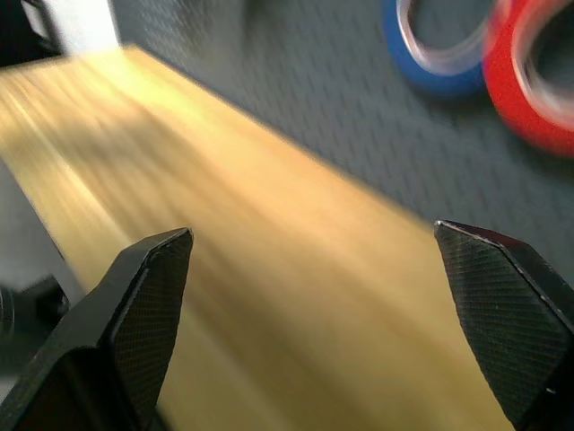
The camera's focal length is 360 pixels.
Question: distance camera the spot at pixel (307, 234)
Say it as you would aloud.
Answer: Thirty-five centimetres.

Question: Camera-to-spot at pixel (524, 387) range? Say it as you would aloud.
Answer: Seven centimetres.

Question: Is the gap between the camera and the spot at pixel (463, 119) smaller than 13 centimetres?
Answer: No.

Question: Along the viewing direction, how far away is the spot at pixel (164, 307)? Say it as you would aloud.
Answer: Eight centimetres.

